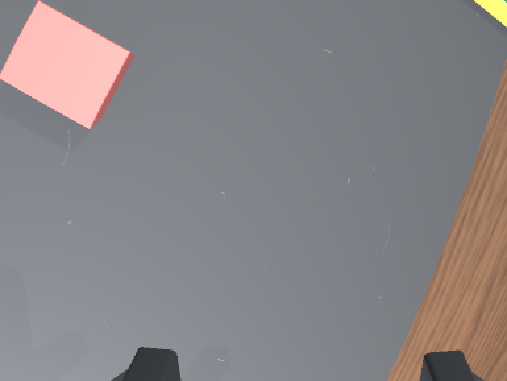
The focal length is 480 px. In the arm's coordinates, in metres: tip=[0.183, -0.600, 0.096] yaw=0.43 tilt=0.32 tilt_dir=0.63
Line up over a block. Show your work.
Block: at (66, 65)
Spot straight below the gripper: (214, 208)
Gap right in the picture ≈ -0.069 m
Gap up in the picture ≈ 0.079 m
Picture right, in the arm's axes = (cos(yaw), sin(yaw)) = (cos(0.43), sin(0.43)) = (0.909, 0.417)
Picture up, in the arm's axes = (-sin(yaw), cos(yaw)) = (-0.417, 0.909)
Move = gap right * picture right + gap up * picture up = -0.069 * (0.909, 0.417) + 0.079 * (-0.417, 0.909) = (-0.096, 0.043) m
New position = tip + move = (0.183, -0.600) + (-0.096, 0.043) = (0.087, -0.557) m
Distance to move = sqrt((-0.096)^2 + 0.043^2) = 0.105 m
Lined up before moving (within 0.02 m)? 0.105 >= 0.02, so no
